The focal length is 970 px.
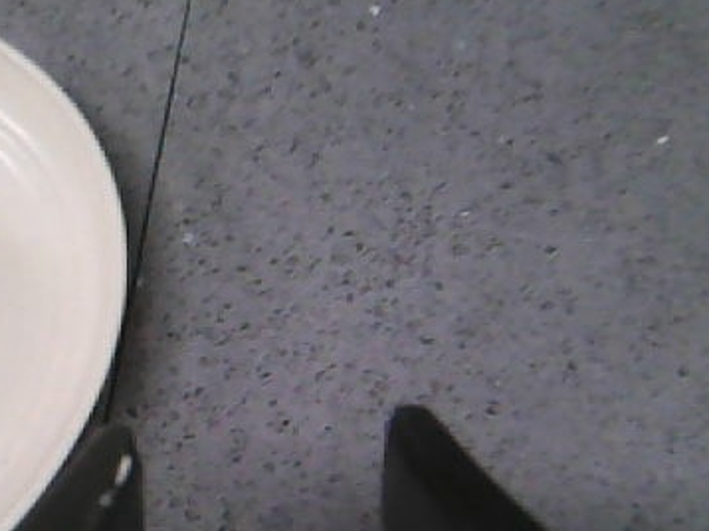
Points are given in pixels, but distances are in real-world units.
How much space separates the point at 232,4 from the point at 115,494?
0.261 meters

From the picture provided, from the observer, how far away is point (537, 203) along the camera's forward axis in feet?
1.001

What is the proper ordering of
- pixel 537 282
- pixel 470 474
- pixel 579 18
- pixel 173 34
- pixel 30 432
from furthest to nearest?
1. pixel 579 18
2. pixel 173 34
3. pixel 537 282
4. pixel 30 432
5. pixel 470 474

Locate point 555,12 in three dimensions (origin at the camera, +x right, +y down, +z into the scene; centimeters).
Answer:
(6.9, -8.8, 34.4)

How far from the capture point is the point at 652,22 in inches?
13.65

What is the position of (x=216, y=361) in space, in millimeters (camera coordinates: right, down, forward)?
(-38, 26, 267)

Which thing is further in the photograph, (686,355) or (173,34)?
(173,34)

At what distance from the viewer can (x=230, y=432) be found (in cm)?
25.8

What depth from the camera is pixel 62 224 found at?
10.68 inches

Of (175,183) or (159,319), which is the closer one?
(159,319)

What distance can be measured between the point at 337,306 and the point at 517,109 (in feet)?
0.309

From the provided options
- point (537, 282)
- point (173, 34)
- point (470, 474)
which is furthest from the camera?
point (173, 34)

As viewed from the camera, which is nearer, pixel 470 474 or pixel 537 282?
pixel 470 474

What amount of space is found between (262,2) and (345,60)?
37 millimetres

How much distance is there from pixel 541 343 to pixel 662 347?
0.112ft

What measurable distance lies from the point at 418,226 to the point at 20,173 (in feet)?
0.394

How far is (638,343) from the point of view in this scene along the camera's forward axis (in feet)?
0.939

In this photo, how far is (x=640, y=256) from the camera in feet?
0.986

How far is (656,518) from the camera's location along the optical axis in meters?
0.263

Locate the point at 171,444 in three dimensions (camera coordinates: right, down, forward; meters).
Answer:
(-0.048, 0.047, 0.255)

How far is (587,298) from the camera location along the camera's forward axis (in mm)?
291

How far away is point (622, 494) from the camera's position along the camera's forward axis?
26.5cm

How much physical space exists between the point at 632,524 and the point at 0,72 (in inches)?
8.41
